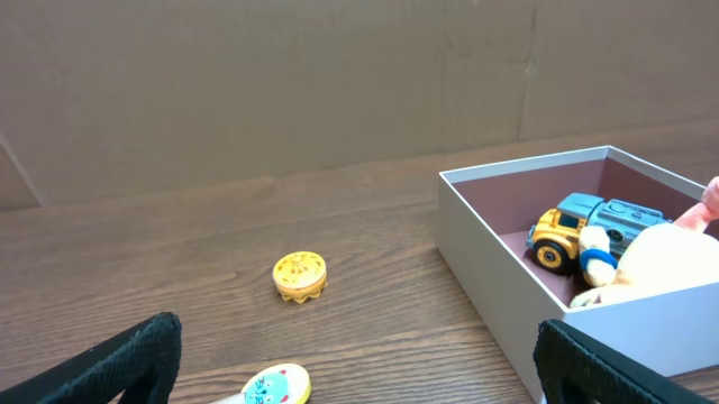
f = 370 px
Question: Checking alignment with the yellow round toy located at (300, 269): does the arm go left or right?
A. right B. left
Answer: B.

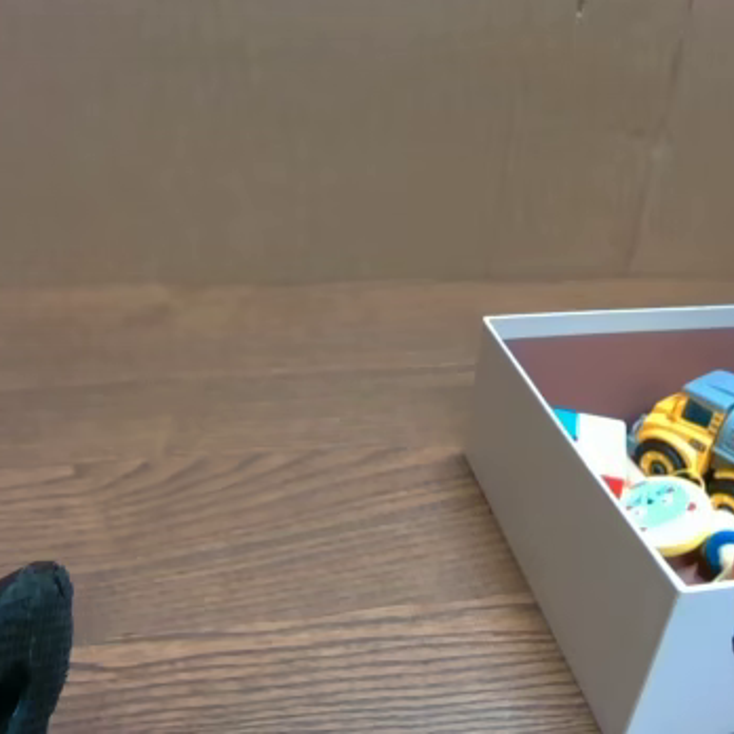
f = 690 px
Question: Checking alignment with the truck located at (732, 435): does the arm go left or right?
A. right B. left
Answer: A.

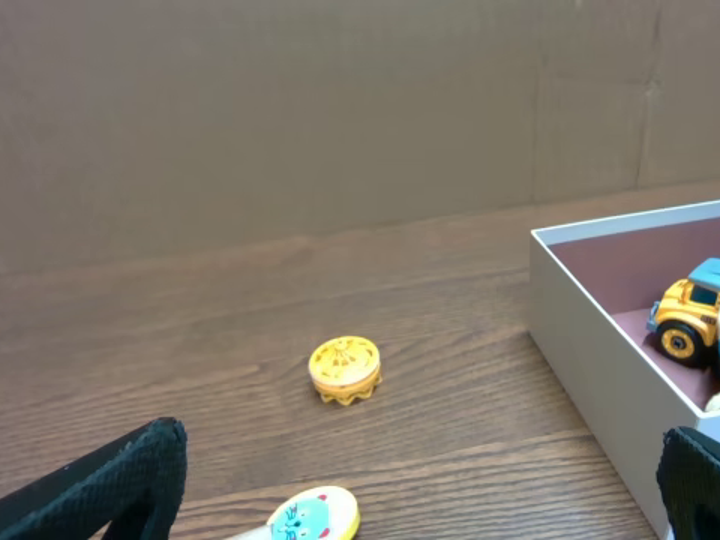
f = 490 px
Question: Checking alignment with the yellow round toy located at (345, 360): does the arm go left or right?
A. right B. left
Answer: B.

